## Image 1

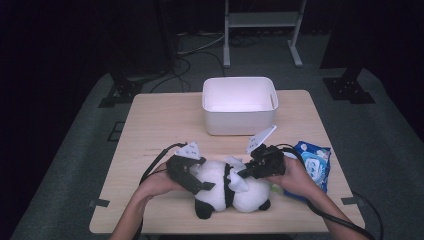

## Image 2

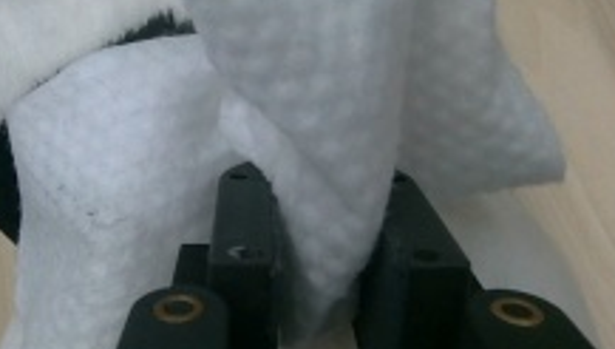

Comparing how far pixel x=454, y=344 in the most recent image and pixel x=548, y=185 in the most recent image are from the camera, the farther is pixel x=548, y=185 in the most recent image.
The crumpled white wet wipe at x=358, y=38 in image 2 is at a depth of 7.8 centimetres.
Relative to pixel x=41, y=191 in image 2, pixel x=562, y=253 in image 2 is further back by 11.8 centimetres.
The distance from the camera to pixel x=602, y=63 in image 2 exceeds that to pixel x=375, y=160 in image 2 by 15.5 centimetres.
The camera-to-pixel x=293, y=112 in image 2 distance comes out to 8.2 centimetres.
